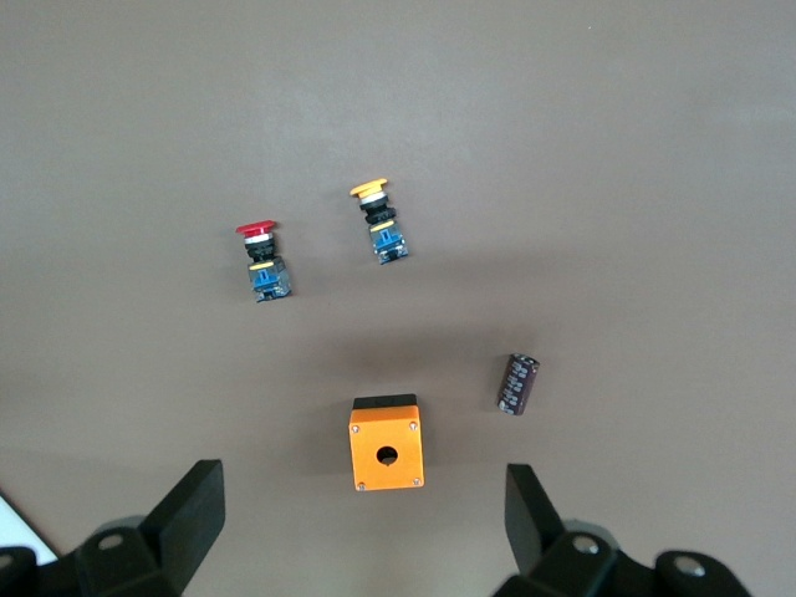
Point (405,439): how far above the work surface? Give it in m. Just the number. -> 0.060
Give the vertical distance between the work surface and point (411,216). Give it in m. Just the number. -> 0.000
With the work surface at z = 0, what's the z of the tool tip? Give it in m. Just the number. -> 0.359
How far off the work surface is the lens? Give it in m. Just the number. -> 0.506
